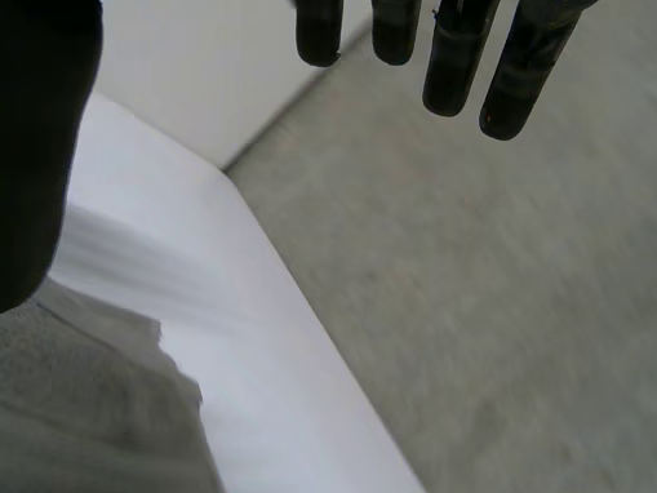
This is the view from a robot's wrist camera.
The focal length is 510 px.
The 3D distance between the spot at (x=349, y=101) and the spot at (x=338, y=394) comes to 478 millimeters.
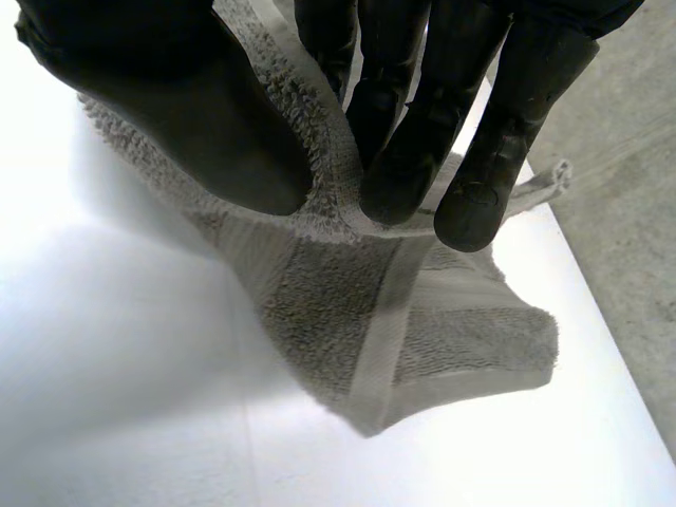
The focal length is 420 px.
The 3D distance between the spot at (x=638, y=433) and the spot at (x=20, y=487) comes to 552 millimeters.
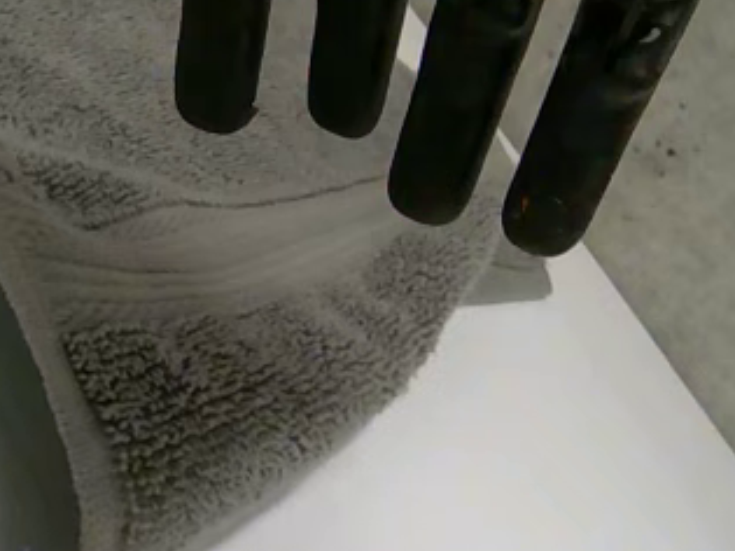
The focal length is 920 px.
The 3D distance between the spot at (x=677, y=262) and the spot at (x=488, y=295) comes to 269 millimeters.
